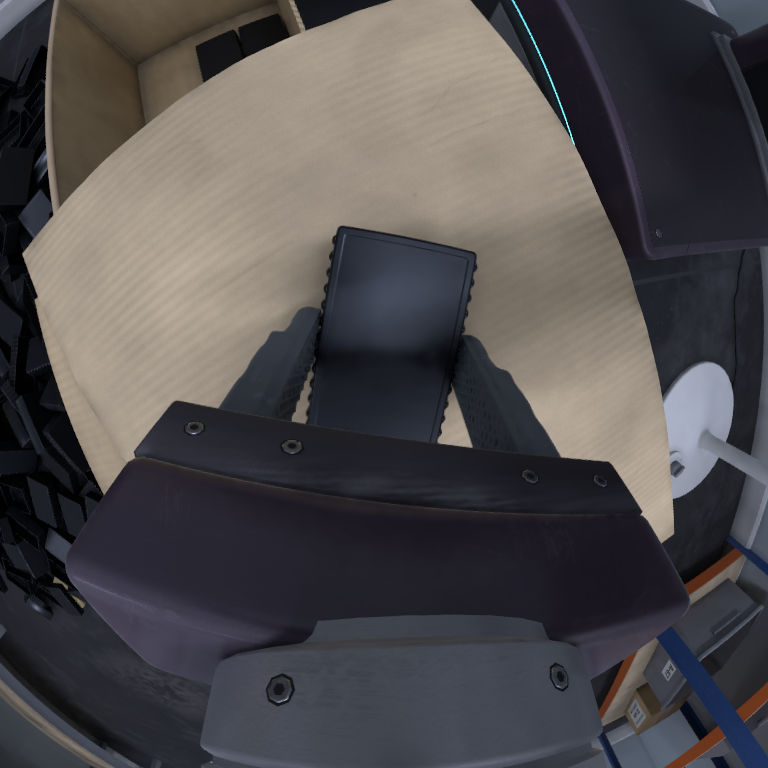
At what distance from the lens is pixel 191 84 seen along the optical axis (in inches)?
15.17

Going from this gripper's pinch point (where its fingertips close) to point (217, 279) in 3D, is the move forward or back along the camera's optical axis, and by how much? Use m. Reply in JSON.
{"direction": "forward", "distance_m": 0.028}

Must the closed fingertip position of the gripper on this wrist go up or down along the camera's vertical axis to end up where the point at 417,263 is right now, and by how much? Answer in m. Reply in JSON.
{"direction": "up", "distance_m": 0.034}

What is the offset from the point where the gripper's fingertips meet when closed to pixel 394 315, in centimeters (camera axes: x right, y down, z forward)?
(0.3, -1.1, -1.7)

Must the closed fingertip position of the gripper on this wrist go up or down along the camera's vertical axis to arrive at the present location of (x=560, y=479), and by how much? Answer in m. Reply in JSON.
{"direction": "down", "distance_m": 0.043}

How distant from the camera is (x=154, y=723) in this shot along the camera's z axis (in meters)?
0.869

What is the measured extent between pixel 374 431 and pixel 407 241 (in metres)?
0.093

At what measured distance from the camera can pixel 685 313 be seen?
53.6cm

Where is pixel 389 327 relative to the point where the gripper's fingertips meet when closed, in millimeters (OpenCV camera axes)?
(1, -5, -16)

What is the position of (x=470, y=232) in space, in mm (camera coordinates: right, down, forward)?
(55, -97, 216)

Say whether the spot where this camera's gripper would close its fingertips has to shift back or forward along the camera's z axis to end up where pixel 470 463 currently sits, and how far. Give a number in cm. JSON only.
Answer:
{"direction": "back", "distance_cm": 11.0}

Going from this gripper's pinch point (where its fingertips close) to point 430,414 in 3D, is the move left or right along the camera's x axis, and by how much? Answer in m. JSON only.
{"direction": "right", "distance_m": 0.021}

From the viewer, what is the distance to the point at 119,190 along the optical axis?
188 millimetres

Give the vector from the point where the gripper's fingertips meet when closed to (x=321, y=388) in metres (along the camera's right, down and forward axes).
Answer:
(-0.032, 0.023, -0.010)

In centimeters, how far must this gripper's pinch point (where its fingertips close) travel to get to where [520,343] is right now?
10.4

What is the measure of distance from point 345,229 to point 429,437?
0.109m

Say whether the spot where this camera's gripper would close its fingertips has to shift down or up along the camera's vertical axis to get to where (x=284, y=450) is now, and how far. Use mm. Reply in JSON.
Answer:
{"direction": "down", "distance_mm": 34}

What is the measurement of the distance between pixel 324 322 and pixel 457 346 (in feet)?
0.210

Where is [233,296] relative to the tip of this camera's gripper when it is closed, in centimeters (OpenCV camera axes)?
(-9.8, -3.5, 3.2)

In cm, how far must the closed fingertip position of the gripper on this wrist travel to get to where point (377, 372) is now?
2.0
